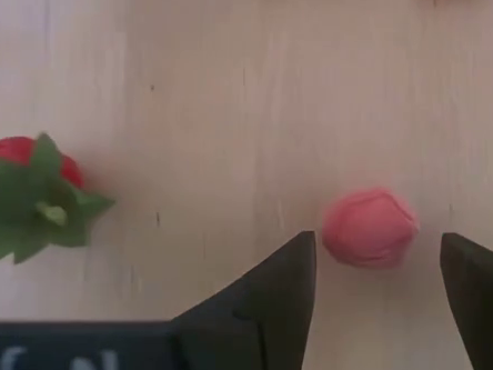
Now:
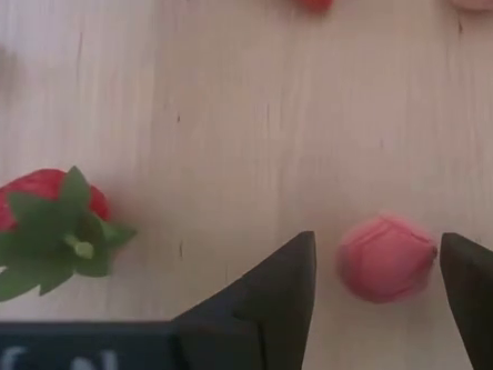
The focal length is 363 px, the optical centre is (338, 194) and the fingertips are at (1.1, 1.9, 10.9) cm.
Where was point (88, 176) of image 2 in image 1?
[59, 143]
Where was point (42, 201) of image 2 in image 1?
[12, 168]
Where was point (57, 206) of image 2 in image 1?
[27, 173]
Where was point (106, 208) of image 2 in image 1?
[79, 176]
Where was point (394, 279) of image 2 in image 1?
[379, 247]
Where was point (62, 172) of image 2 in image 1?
[32, 140]
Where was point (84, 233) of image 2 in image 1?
[57, 201]
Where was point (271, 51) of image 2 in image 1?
[246, 23]
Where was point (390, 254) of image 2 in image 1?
[371, 222]
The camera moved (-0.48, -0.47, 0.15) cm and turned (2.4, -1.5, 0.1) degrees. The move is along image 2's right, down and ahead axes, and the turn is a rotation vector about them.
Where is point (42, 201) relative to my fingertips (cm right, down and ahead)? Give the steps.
In image 1: (12, 168)
Lens distortion: small
Corrected for the turn = (12, 168) rotated by (-2.4, 1.5, -0.1) degrees = (29, 184)
Disparity in y = 184 - 201 = -17 px
Pixels from centre = 184 - 194 = -10 px
Depth = (focal length × move down - pixels from centre × move ahead) / disparity = (363 × (-0.47) - (-10) × 0.15) / (-17) = (-170.61 - (-1.5)) / (-17) = -169.11 / (-17) = 9.9 cm
Right of the camera = (x - centre x) × depth / focal length = (42 - 338) × 9.9 / 363 = -8.1 cm
Down from the camera = (y - centre y) × depth / focal length = (201 - 194) × 9.9 / 363 = 0.2 cm
From the fingertips = (right, down, depth) - fingertips = (-8.1, 0.2, 9.9) - (1.1, 1.9, 10.9) = (-9.2, -1.7, -1.0) cm
Would closing now pinch that exact spot? no
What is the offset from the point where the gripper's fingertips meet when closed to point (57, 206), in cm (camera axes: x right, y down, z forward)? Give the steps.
In image 1: (27, 173)
Lens distortion: small
Corrected for the turn = (27, 173) rotated by (-2.4, 1.5, -0.1) degrees = (44, 189)
Disparity in y = 189 - 206 = -17 px
Pixels from centre = 189 - 194 = -5 px
Depth = (focal length × move down - pixels from centre × move ahead) / disparity = (363 × (-0.47) - (-5) × 0.15) / (-17) = (-170.61 - (-0.75)) / (-17) = -169.86 / (-17) = 10.0 cm
Right of the camera ≈ -7.9 cm
Down from the camera ≈ 0.3 cm
From the fingertips = (right, down, depth) - fingertips = (-7.9, 0.3, 10.0) - (1.1, 1.9, 10.9) = (-9.0, -1.6, -0.9) cm
Would closing now pinch that exact spot? no
